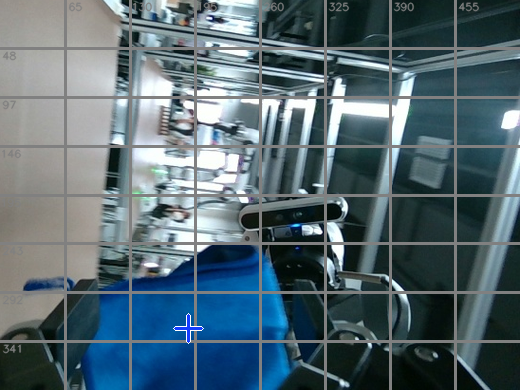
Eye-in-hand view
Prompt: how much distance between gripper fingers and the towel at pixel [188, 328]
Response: 22 mm

